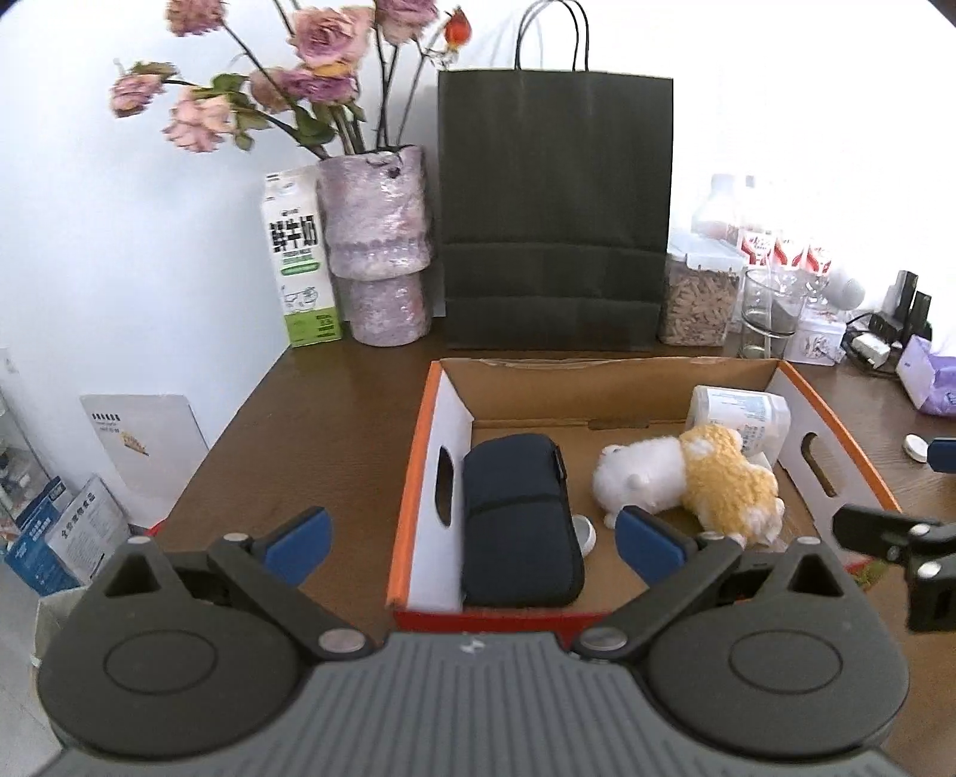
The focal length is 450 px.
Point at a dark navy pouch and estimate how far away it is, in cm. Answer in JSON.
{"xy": [520, 520], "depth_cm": 27.3}
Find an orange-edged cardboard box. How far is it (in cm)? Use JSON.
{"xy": [431, 419], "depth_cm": 31.3}
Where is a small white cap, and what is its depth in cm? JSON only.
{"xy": [584, 531], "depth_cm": 27.8}
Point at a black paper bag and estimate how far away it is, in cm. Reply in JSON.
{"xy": [555, 210], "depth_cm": 44.6}
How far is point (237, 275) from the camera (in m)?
0.625
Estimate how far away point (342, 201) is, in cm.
44.3
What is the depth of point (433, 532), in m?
0.253
